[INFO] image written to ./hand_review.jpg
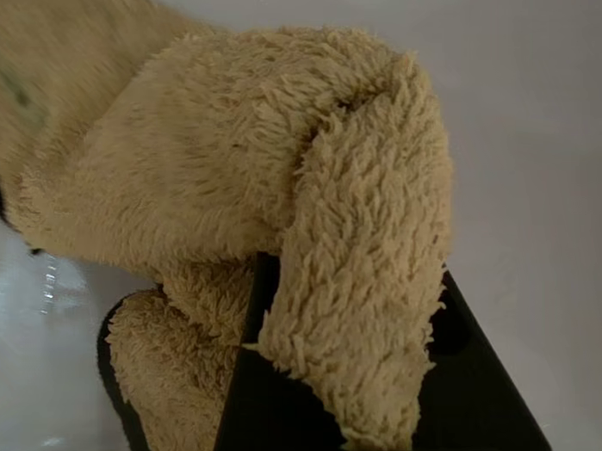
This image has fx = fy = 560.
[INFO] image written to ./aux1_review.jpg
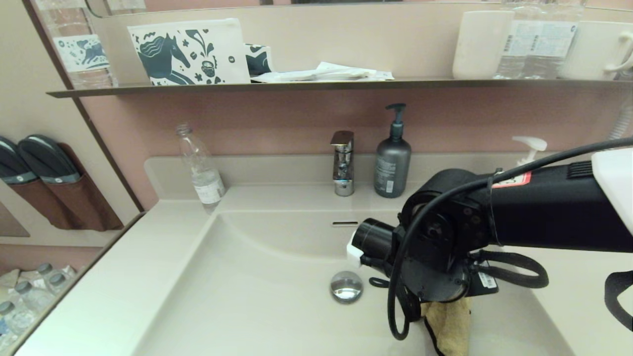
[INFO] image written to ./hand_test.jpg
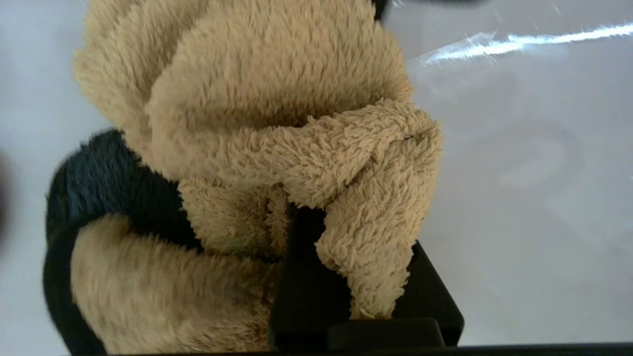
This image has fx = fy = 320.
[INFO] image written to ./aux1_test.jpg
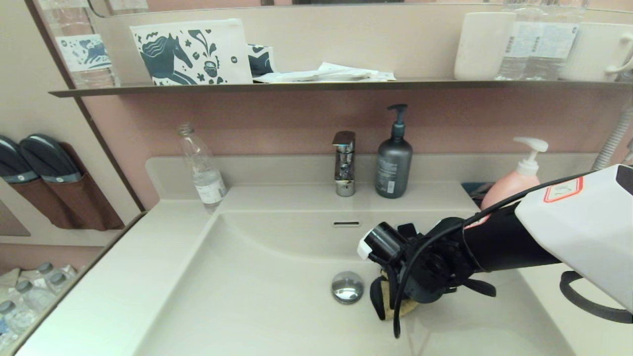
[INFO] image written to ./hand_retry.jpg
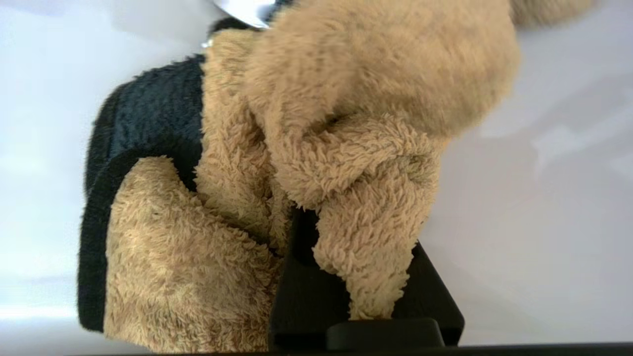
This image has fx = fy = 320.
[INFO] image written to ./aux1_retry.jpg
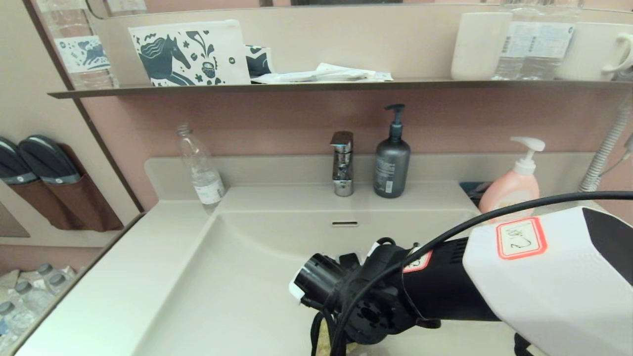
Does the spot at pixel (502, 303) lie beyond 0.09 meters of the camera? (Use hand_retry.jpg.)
yes
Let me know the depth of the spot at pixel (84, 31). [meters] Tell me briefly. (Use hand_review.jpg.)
In camera coordinates, the spot at pixel (84, 31) has a depth of 0.162 meters.
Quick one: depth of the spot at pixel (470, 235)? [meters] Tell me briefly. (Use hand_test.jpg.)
The spot at pixel (470, 235) is at a depth of 0.134 meters.
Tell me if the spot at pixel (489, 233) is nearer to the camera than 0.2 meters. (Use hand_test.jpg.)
yes
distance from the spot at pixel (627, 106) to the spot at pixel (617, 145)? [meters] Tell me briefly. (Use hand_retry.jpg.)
The distance from the spot at pixel (627, 106) to the spot at pixel (617, 145) is 0.014 meters.
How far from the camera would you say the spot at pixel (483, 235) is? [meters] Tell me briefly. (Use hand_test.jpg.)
The z-distance from the camera to the spot at pixel (483, 235) is 0.134 meters.
